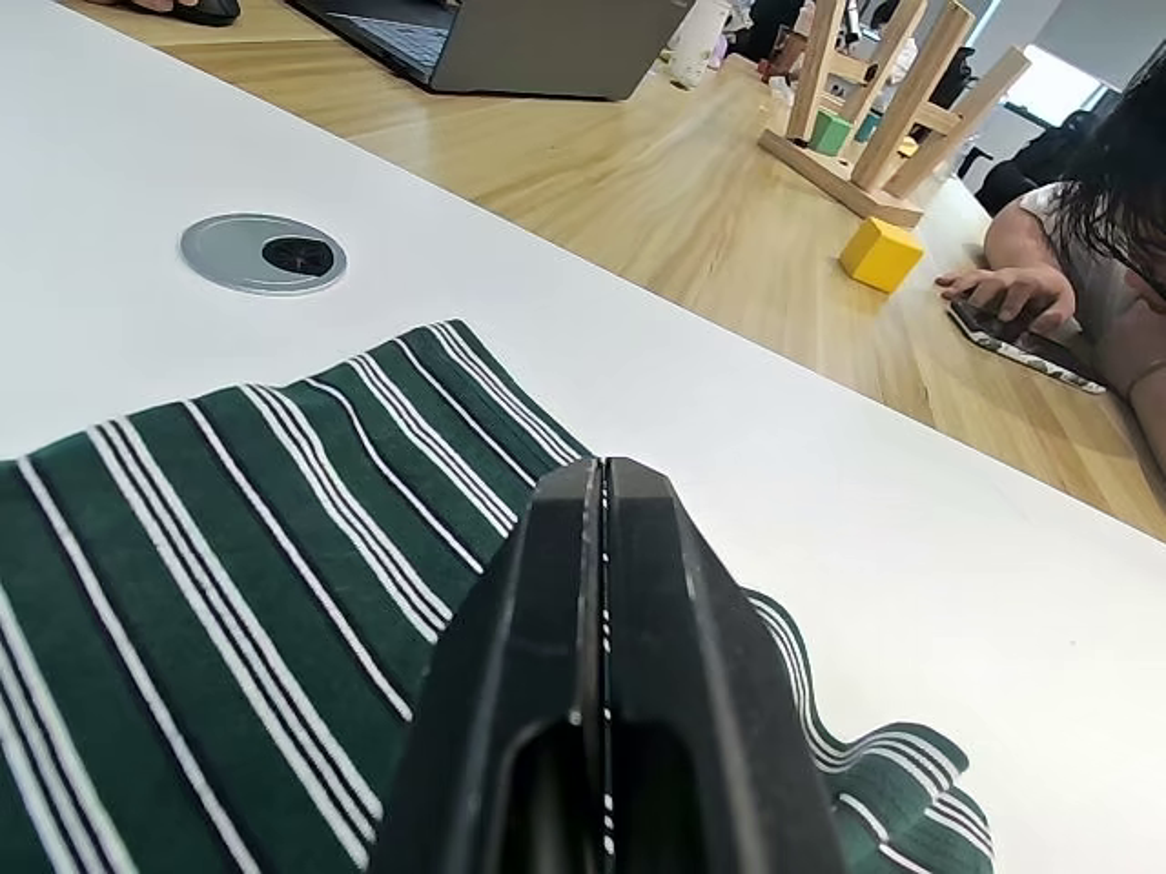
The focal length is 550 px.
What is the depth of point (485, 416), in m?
0.203
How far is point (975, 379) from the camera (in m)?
0.449
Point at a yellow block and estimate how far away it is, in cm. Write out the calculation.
Location: (884, 254)
Opposite edges: (855, 237), (907, 273)
Size in pixels = √((907 − 855)² + (273 − 237)²) = 63 px
True size ≈ 5.9 cm
Distance = focal length × true size ÷ size in pixels = 550 × 5.9 ÷ 63 = 51.5 cm
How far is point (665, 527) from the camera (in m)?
0.072
